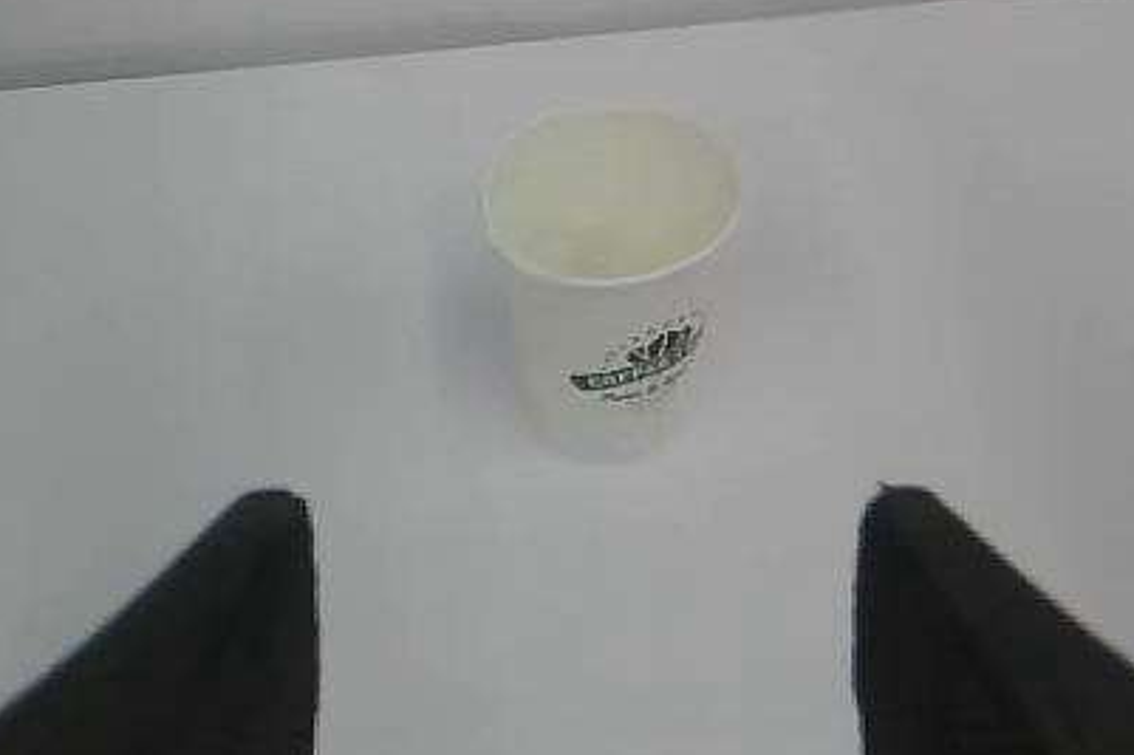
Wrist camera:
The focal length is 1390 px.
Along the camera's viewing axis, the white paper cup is 52 cm out.
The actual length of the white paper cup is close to 13 cm.
